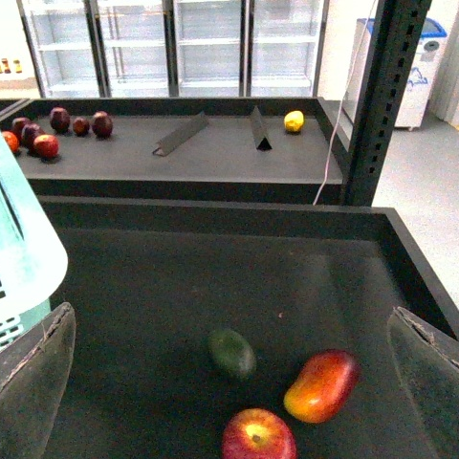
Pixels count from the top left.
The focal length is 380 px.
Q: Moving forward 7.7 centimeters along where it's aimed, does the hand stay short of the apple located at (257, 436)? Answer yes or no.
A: Yes
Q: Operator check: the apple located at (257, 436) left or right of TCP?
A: I'd say right.
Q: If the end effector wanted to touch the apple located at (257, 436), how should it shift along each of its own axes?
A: Go 5.4 centimeters right, 32.4 centimeters down and 16.8 centimeters forward.
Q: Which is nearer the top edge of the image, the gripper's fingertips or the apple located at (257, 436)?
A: The gripper's fingertips are closer to the top edge than the apple located at (257, 436).
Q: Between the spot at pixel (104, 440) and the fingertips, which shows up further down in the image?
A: In the image, the spot at pixel (104, 440) appears further down.
